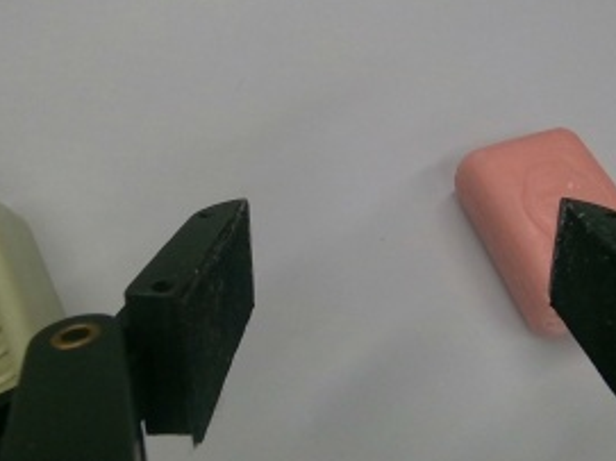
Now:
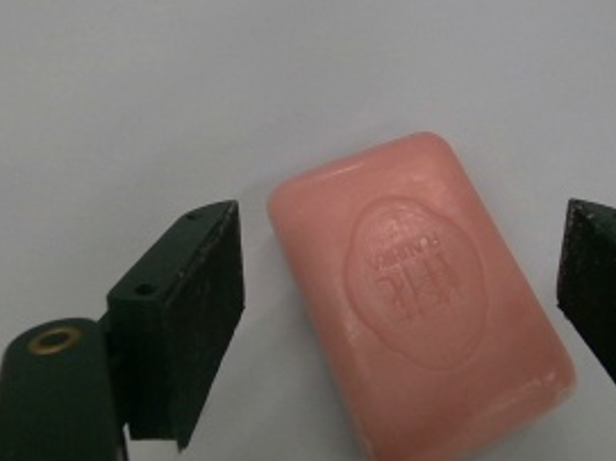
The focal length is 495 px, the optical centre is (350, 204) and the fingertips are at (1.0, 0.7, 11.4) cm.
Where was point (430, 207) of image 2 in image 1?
[572, 168]
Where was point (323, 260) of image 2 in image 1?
[508, 193]
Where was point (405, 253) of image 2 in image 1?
[560, 191]
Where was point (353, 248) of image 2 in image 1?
[526, 187]
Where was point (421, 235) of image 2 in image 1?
[569, 182]
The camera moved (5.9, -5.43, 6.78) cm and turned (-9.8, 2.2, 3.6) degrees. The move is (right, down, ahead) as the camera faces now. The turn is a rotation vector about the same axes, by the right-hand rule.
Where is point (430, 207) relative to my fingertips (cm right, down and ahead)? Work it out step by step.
Match in image 1: (572, 168)
Lens distortion: small
Without the rotation = (572, 168) rotated by (9.8, -2.2, -3.6) degrees = (550, 69)
Disparity in y = 69 - 207 = -138 px
Pixels from centre = 69 - 204 = -135 px
Depth = (focal length · move down - pixels from centre · move ahead) / disparity = (495 · (-5.43) - (-135) · 6.78) / (-138) = (-2687.85 - (-915.3)) / (-138) = -1772.55 / (-138) = 12.8 cm
Right of the camera = (x - centre x) · depth / focal length = (430 - 350) · 12.8 / 495 = 2.1 cm
Down from the camera = (y - centre y) · depth / focal length = (207 - 204) · 12.8 / 495 = 0.1 cm
From the fingertips = (right, down, depth) - fingertips = (2.1, 0.1, 12.8) - (1.0, 0.7, 11.4) = (1.1, -0.6, 1.4) cm
Between the fingers? no
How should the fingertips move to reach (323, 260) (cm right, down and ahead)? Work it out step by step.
Match in image 1: (508, 193)
Lens distortion: small
Without the rotation = (508, 193) rotated by (9.8, -2.2, -3.6) degrees = (487, 98)
Disparity in x = 487 - 323 = 164 px
Pixels from centre = 487 - 350 = 137 px
Depth = (focal length · move right - pixels from centre · move ahead) / disparity = (495 · 5.9 - 137 · 6.78) / 164 = (2920.5 - 928.86) / 164 = 1991.64 / 164 = 12.1 cm
Right of the camera = (x - centre x) · depth / focal length = (323 - 350) · 12.1 / 495 = -0.7 cm
Down from the camera = (y - centre y) · depth / focal length = (260 - 204) · 12.1 / 495 = 1.4 cm
From the fingertips = (right, down, depth) - fingertips = (-0.7, 1.4, 12.1) - (1.0, 0.7, 11.4) = (-1.7, 0.7, 0.7) cm
Between the fingers? maybe
